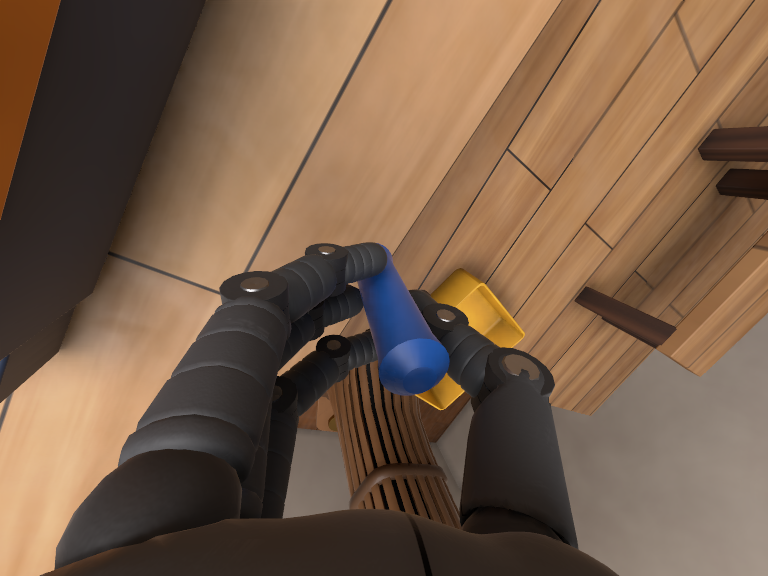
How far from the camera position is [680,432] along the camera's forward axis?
102.9cm

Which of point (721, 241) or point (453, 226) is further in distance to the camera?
point (721, 241)

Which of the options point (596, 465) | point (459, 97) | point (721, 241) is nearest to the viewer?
point (459, 97)

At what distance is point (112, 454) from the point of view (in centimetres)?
22.1

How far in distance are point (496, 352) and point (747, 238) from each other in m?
0.802

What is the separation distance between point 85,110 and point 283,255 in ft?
0.367

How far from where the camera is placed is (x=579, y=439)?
1.274m

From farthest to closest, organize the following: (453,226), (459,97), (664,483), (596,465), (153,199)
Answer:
(596,465) → (664,483) → (453,226) → (459,97) → (153,199)

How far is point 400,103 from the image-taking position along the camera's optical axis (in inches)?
6.83

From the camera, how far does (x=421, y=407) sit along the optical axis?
1714mm

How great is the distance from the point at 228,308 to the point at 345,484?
5.230 ft

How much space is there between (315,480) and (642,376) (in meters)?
1.532

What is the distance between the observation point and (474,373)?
0.308ft

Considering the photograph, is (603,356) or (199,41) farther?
(603,356)

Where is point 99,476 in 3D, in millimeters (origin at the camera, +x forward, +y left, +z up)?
(227, 238, -158)

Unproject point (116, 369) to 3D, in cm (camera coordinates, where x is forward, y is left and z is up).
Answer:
(19.3, 19.0, -5.8)

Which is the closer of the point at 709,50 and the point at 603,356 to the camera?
the point at 709,50

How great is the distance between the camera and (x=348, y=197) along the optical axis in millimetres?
189

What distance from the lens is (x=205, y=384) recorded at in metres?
0.046

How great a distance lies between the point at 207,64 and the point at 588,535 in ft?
5.900

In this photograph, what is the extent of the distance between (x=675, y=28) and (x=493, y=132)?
0.769 ft

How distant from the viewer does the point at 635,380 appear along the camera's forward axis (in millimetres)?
1184

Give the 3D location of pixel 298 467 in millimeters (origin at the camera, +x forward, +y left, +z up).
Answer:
(1284, 405, -850)
